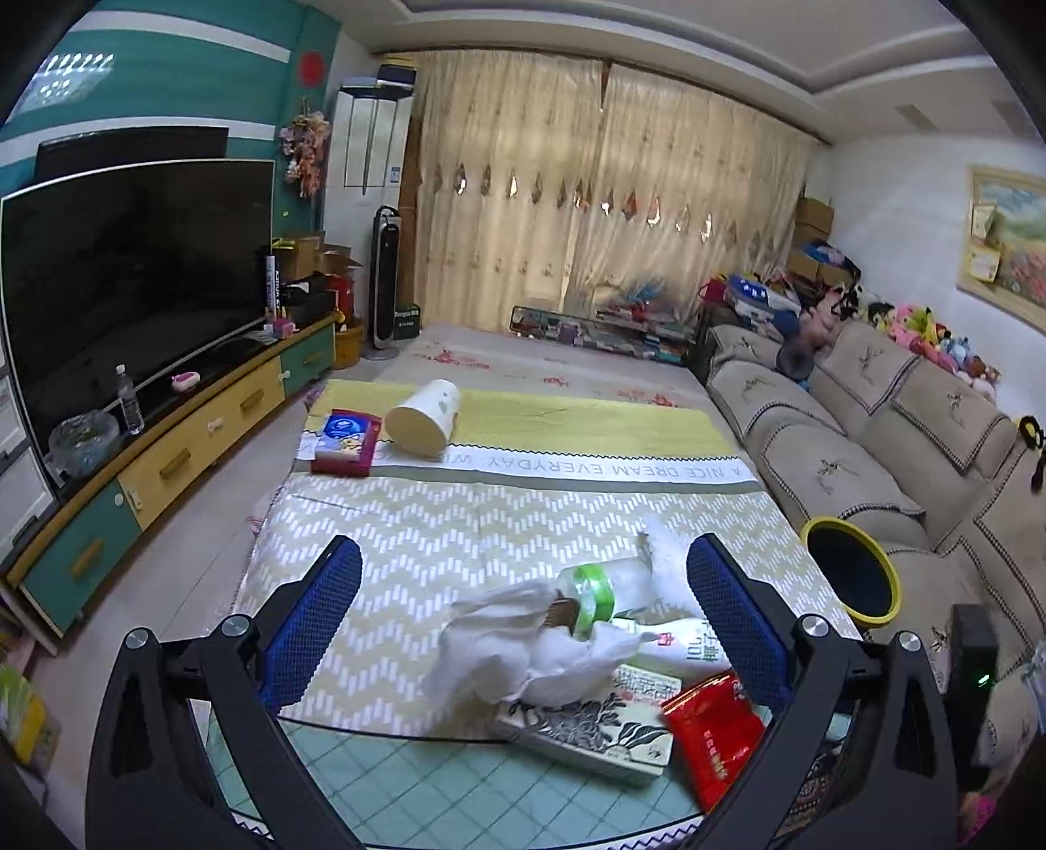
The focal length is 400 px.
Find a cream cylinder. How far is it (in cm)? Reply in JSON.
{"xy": [425, 418], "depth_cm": 42.9}
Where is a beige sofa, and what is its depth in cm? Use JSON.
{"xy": [850, 445], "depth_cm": 125.5}
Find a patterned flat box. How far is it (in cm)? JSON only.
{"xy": [588, 731], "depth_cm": 18.9}
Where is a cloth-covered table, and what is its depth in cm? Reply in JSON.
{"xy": [457, 523], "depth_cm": 37.3}
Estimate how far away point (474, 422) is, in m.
0.521
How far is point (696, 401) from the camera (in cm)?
211.0
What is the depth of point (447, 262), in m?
2.737
